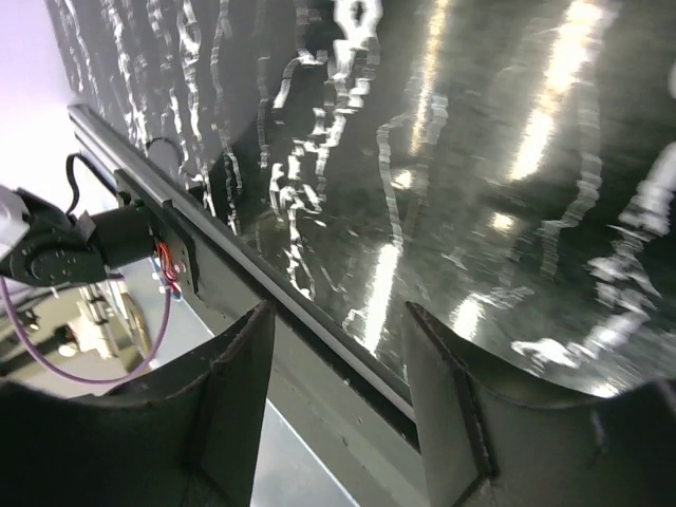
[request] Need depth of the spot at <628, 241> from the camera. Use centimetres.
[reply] I'd say 12 centimetres.
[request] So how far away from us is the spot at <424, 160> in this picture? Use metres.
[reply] Somewhere near 0.17 metres.
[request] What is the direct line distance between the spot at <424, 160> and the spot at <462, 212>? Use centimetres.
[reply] Roughly 3 centimetres.
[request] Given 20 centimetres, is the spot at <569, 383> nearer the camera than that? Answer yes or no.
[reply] yes
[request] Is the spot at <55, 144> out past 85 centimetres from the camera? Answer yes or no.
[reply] no
